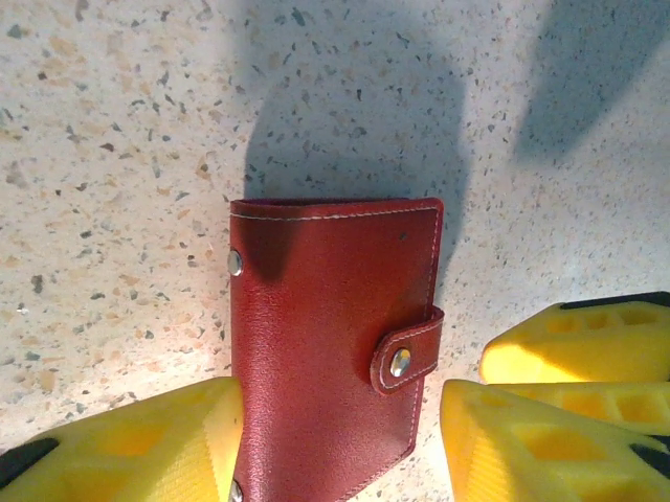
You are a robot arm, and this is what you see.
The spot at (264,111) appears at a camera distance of 11.6 centimetres.
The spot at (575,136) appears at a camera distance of 21.4 centimetres.
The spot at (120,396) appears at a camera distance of 11.0 centimetres.
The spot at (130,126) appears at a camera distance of 9.8 centimetres.
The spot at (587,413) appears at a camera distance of 10.9 centimetres.
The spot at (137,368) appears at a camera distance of 11.0 centimetres.
